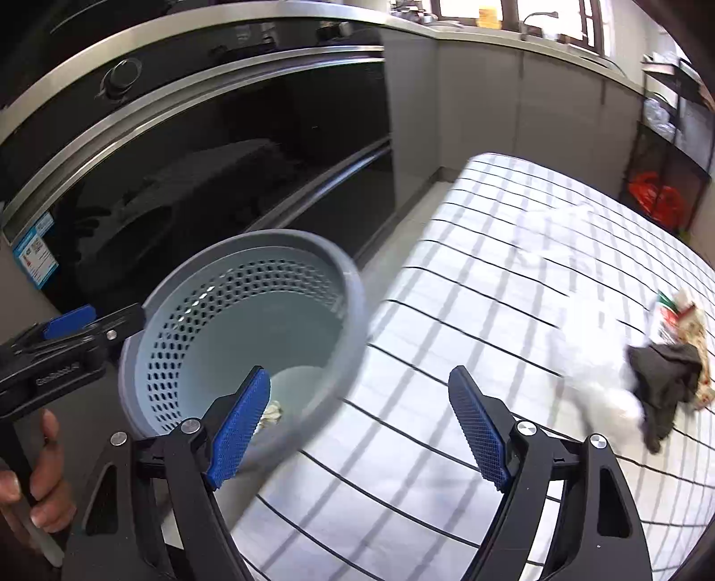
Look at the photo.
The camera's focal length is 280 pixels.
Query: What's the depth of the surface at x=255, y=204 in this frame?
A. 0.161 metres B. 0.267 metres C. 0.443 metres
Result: C
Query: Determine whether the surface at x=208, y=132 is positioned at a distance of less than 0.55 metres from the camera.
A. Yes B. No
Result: A
